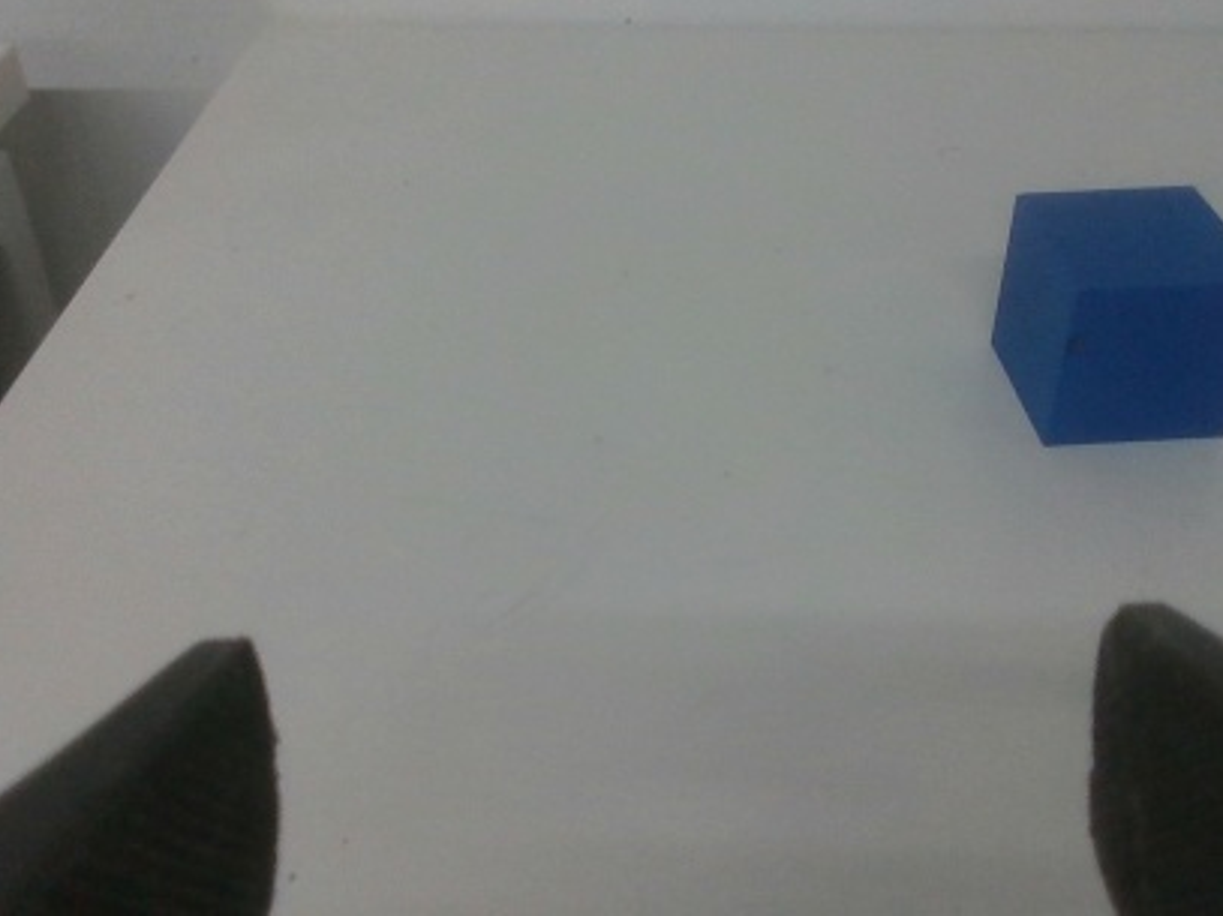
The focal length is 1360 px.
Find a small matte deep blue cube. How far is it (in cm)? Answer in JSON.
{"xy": [1137, 283], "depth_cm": 33.8}
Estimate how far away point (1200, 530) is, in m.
0.340
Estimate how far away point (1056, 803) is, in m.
0.274
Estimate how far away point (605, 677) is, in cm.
30.3
